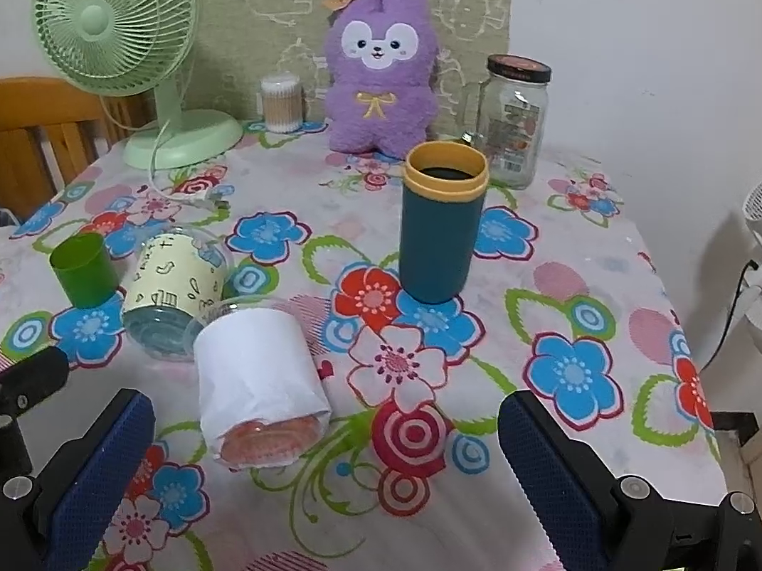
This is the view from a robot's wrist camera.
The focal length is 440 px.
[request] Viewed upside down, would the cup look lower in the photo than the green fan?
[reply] no
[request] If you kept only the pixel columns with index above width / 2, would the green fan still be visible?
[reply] no
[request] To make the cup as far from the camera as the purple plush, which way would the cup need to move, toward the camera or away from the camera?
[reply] away from the camera
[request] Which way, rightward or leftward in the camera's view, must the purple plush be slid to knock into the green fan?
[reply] leftward
